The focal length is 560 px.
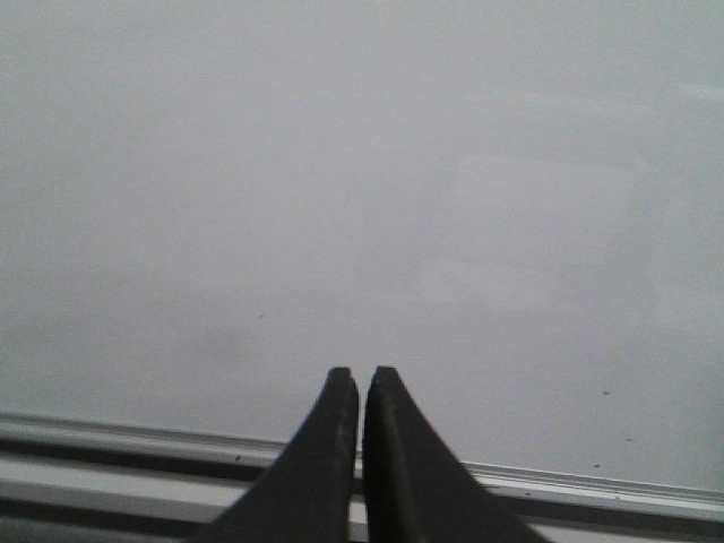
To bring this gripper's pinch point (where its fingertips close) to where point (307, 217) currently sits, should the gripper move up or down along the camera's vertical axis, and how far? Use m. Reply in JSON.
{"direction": "up", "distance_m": 0.048}

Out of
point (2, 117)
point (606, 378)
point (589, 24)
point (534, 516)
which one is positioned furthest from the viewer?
point (534, 516)

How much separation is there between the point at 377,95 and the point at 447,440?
19.5cm

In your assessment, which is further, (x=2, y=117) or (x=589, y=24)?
(x=2, y=117)

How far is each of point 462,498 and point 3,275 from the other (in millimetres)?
290

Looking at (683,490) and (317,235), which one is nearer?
(317,235)

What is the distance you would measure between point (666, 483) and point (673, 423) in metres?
0.045

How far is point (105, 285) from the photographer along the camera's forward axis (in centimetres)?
28.5

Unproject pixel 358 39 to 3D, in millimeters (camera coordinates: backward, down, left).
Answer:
(-230, -86, 2)

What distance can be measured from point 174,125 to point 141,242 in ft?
0.205

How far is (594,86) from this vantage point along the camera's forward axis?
0.226 metres

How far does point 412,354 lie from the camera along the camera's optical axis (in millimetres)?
290

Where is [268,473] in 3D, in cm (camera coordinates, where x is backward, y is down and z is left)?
(-7.5, 3.0, 1.2)

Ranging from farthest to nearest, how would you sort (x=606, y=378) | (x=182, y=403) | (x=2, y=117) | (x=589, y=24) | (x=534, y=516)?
(x=534, y=516) → (x=182, y=403) → (x=606, y=378) → (x=2, y=117) → (x=589, y=24)

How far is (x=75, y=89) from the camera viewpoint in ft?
0.809

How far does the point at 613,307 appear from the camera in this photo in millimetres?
270

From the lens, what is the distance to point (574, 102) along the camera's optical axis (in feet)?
0.752

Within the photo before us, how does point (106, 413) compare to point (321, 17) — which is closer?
point (321, 17)

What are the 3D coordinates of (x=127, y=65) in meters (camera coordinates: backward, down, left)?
(-0.241, -0.079, 0.101)

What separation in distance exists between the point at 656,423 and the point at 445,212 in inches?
6.60

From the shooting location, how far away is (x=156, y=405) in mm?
318

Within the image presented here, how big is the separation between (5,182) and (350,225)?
16.3 centimetres

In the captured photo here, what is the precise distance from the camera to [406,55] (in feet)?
0.753

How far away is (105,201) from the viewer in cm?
26.5

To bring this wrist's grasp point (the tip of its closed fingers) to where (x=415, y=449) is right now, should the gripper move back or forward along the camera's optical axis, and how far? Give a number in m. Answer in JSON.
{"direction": "back", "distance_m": 0.035}

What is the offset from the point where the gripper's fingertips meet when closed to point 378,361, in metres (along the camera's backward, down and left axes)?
(-0.178, 0.026, -0.009)

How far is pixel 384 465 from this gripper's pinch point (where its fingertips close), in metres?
0.036
